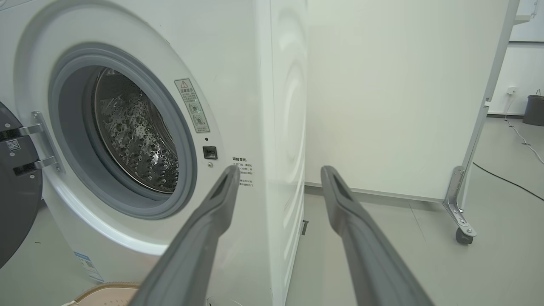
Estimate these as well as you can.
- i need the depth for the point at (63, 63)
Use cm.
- 33.4 cm
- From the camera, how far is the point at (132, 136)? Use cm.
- 65.9 cm
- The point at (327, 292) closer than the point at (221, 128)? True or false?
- false
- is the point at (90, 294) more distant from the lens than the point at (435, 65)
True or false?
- false
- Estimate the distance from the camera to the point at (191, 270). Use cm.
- 6.1 cm
